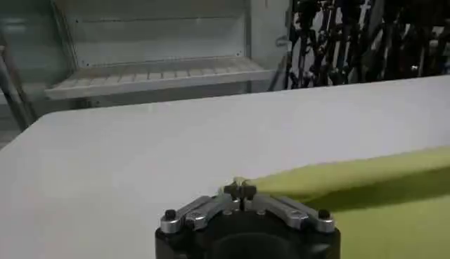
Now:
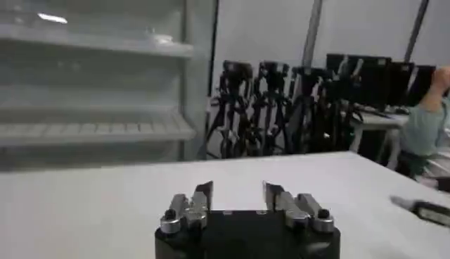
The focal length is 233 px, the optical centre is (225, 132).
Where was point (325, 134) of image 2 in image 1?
[413, 66]
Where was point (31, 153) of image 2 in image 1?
[118, 105]
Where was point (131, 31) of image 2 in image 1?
out of view
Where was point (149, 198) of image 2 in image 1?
[277, 117]
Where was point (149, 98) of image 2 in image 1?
[215, 44]
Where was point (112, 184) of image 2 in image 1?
[233, 108]
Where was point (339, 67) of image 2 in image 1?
out of view
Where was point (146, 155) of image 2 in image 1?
hidden
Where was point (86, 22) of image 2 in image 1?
out of view
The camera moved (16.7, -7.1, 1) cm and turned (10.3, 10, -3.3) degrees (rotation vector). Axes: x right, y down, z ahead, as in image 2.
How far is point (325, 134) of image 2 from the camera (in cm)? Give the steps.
In image 1: (413, 66)
Lens distortion: small
With the camera's turn undone = (413, 66) rotated by (-10.3, -10, 3.3) degrees = (351, 123)
Parallax in x = 351 - 325 = 26 px
Pixels from centre = 351 - 225 = 126 px
Depth = (focal length * move right - pixels from centre * move ahead) / parallax = (233 * 16.7 - 126 * 1) / 26 = (3891.1 - 126) / 26 = 3765.1 / 26 = 144.8 cm
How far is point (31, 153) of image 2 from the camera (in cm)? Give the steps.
In image 1: (118, 105)
Lens distortion: small
With the camera's turn undone = (118, 105) rotated by (-10.3, -10, 3.3) degrees = (66, 139)
Parallax in x = 66 - 31 = 35 px
Pixels from centre = 66 - 225 = -159 px
Depth = (focal length * move right - pixels from centre * move ahead) / parallax = (233 * 16.7 - (-159) * 1) / 35 = (3891.1 - (-159)) / 35 = 4050.1 / 35 = 115.7 cm
